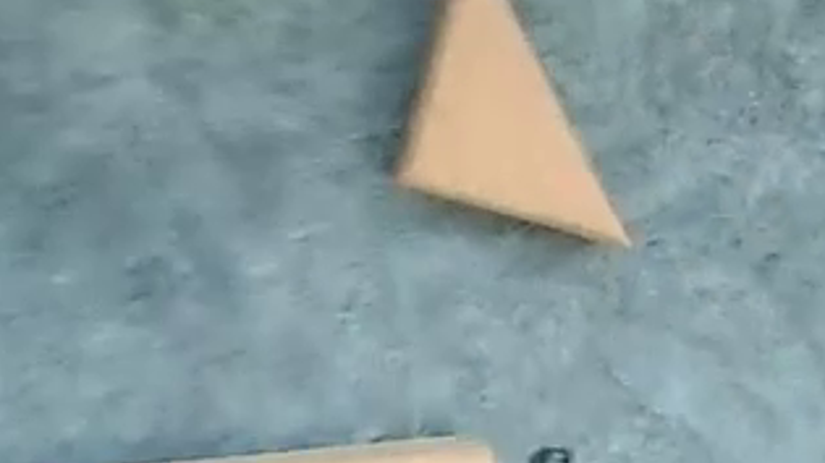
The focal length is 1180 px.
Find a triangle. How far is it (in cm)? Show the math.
Location: (493, 142)
Endpoints: (398, 171), (552, 94)
Apparent size = √((552 − 398)² + (171 − 94)²) = 172 px
Actual size ≈ 2.4 cm
Distance = focal length × actual size / apparent size = 1180 × 2.4 / 172 = 16.5 cm
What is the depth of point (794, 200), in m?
0.175
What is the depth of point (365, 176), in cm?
17.3
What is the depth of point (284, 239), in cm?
17.5
